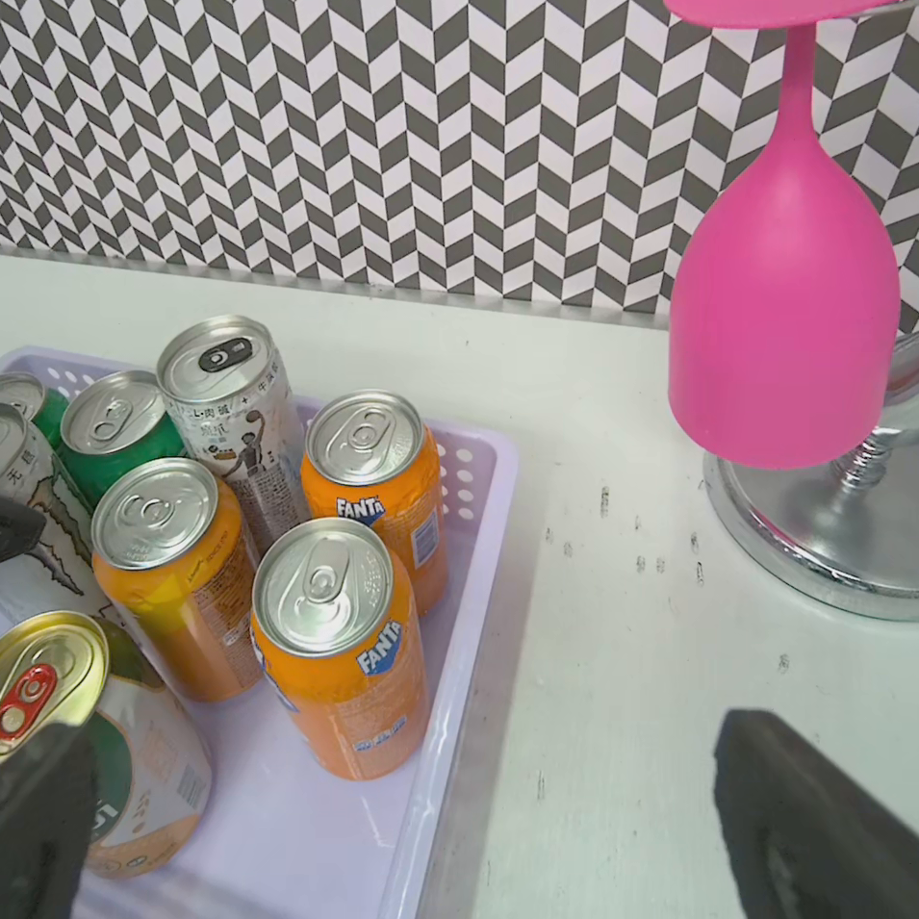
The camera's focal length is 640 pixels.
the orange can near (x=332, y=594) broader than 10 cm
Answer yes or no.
No

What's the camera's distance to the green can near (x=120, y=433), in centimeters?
Estimated at 30.9 cm.

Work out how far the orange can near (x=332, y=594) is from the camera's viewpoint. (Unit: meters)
I'd estimate 0.239 m.

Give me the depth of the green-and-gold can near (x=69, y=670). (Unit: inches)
Roughly 9.2 in.

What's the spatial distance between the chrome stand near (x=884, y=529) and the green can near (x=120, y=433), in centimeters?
Straight line: 39.2 cm.

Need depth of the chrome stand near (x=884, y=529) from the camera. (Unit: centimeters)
Estimated at 33.7 cm.

